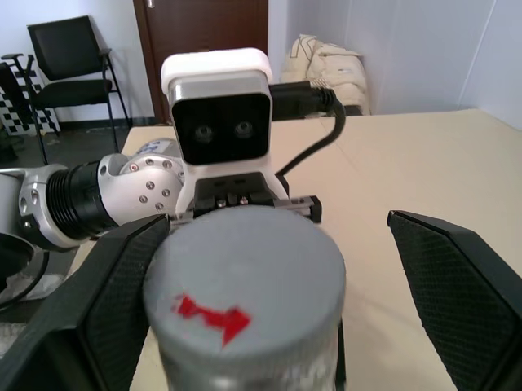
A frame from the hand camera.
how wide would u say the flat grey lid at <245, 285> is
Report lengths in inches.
Around 1.8 in
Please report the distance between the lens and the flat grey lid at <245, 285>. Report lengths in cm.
Around 7.1 cm
